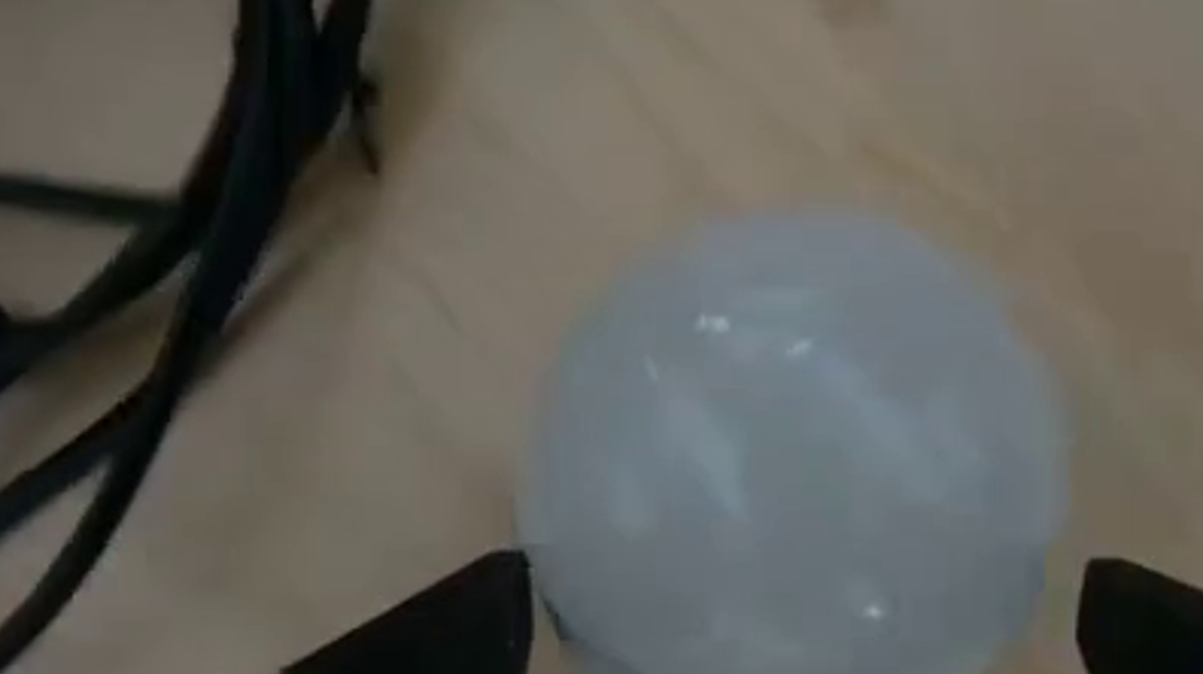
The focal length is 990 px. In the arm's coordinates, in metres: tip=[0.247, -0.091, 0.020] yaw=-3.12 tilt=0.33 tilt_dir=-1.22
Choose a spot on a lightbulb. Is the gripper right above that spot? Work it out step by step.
Lightbulb: at (779, 548)
Going straight down, the gripper lands at: (809, 583)
Error right in the picture ≈ -0.003 m
Error up in the picture ≈ 0.004 m
Picture right, in the arm's axes = (cos(yaw), sin(yaw)) = (cos(-3.12), sin(-3.12)) = (-1.000, -0.022)
Picture up, in the arm's axes = (-sin(yaw), cos(yaw)) = (0.022, -1.000)
Move = error right * picture right + error up * picture up = -0.003 * (-1.000, -0.022) + 0.004 * (0.022, -1.000) = (0.003, -0.004) m
Target = tip + move = (0.247, -0.091) + (0.003, -0.004) = (0.250, -0.095) m
Length of the move = sqrt(0.003^2 + (-0.004)^2) = 0.005 m
Lined up (within 0.02 m)? 0.005 < 0.02, so yes
